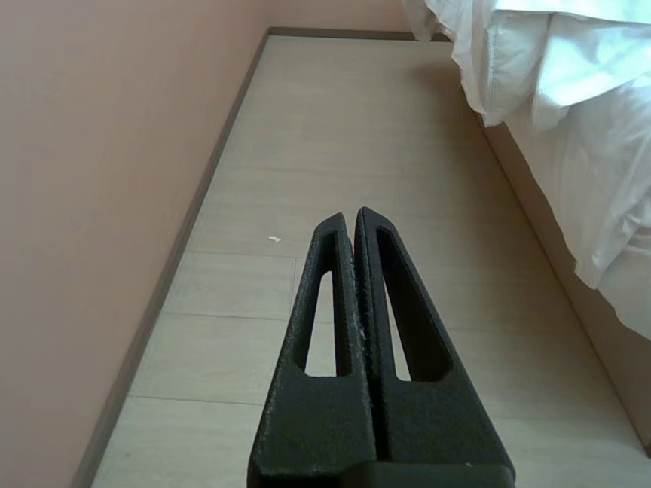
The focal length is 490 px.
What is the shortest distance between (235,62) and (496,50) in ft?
3.793

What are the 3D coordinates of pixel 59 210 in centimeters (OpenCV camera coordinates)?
(-33.4, -4.2, 59.9)

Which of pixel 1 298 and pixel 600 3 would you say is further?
pixel 600 3

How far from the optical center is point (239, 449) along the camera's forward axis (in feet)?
2.509

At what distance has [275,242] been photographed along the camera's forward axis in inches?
45.84

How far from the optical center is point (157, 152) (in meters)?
0.945

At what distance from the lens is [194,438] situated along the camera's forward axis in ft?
2.548

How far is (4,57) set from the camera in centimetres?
48.3

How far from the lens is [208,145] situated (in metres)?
1.323

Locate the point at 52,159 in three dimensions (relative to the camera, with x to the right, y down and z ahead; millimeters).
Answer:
(-331, -102, 578)

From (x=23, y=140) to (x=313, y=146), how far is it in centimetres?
106.7

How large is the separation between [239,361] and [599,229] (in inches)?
24.40

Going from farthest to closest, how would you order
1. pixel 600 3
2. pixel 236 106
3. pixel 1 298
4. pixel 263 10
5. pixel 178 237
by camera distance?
pixel 263 10 > pixel 236 106 > pixel 178 237 > pixel 600 3 > pixel 1 298

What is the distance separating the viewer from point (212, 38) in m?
1.337

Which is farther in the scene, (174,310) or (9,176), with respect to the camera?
(174,310)

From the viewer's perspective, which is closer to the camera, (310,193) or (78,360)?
(78,360)

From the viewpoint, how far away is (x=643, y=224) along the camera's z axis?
1.784 ft

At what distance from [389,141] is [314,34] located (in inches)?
43.94

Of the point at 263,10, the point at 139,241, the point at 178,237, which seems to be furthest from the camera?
the point at 263,10

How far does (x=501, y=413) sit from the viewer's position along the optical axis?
84.1 cm

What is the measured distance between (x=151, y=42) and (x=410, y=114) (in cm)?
104.4

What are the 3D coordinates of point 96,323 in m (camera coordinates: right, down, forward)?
(-0.344, 0.119, 0.718)

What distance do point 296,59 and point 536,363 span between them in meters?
1.655
